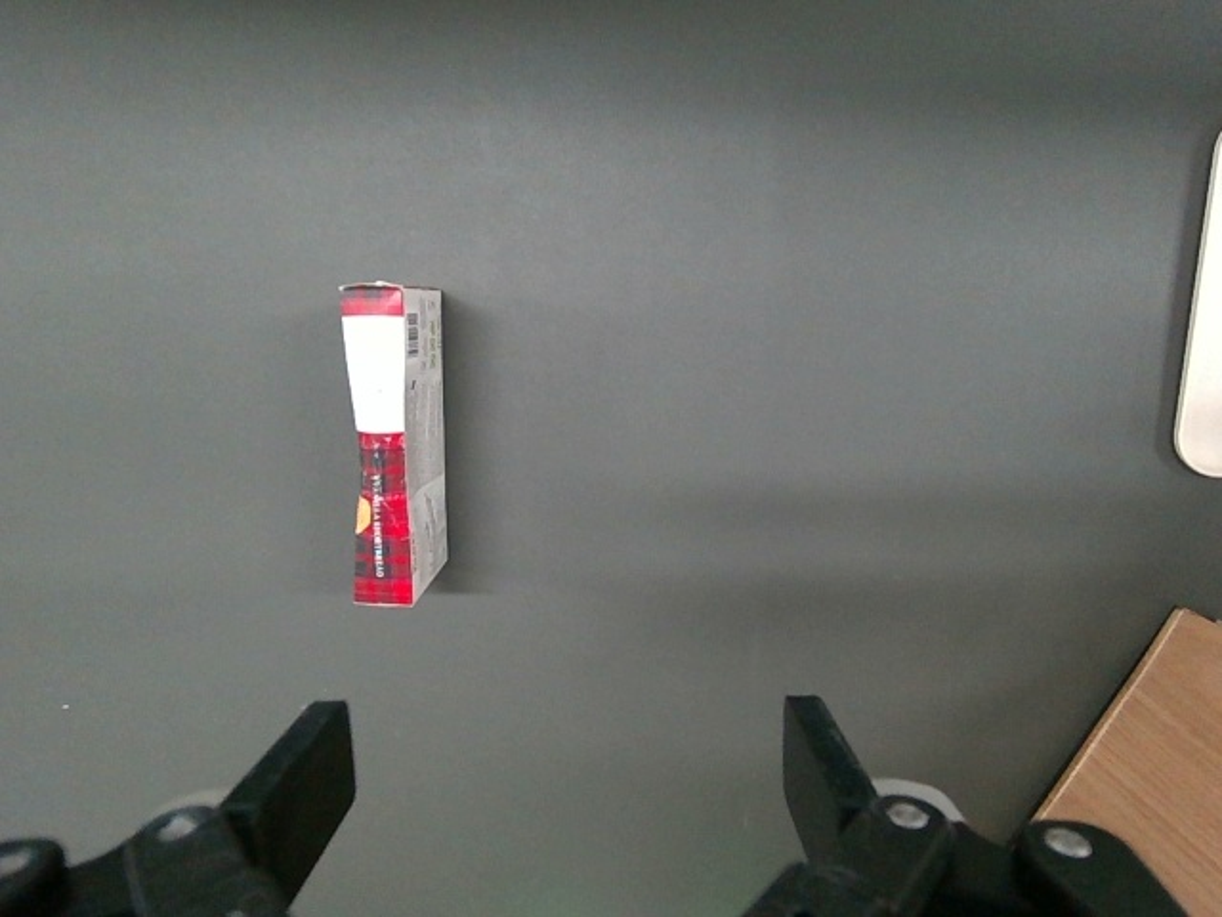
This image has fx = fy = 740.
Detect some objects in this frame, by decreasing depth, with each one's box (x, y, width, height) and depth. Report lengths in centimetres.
1. brown wooden board: [1035, 609, 187, 306], 55.0 cm
2. red white cardboard box: [340, 281, 109, 327], 44.0 cm

